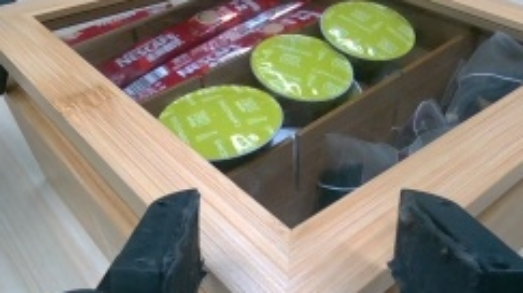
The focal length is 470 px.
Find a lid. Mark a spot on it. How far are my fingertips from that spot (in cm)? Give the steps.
Where the fingertips would meet: at (294, 229), depth: about 11.2 cm
Lid: at (366, 31), depth: about 25.8 cm
Ahead = object depth - fingertip depth = 25.8 - 11.2 = 14.6 cm
Right of the fingertips: about 5.2 cm
Down from the fingertips: about -9.9 cm
Distance = sqrt(ahead^2 + right^2 + down^2) = sqrt(14.6^2 + 5.2^2 + (-9.9)^2) = 18.4 cm
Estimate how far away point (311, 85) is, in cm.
23.2
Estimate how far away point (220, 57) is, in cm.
25.3
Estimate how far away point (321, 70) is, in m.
0.240
